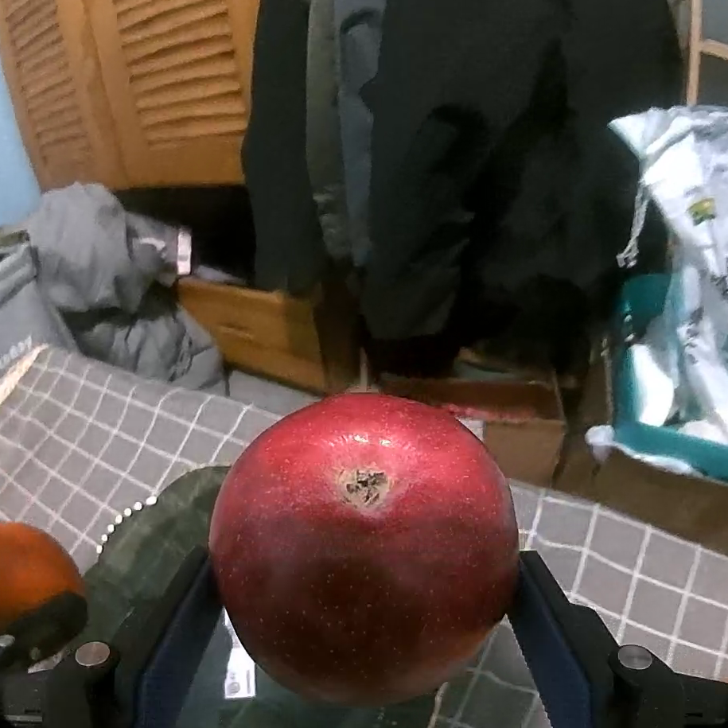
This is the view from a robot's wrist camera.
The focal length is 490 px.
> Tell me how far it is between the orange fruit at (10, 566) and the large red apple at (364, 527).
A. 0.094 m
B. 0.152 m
B.
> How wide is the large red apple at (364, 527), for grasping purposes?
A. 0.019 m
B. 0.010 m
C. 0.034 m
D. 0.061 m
D.
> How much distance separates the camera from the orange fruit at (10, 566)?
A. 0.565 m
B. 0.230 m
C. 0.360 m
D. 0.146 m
D.
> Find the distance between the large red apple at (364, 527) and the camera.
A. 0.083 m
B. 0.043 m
A.
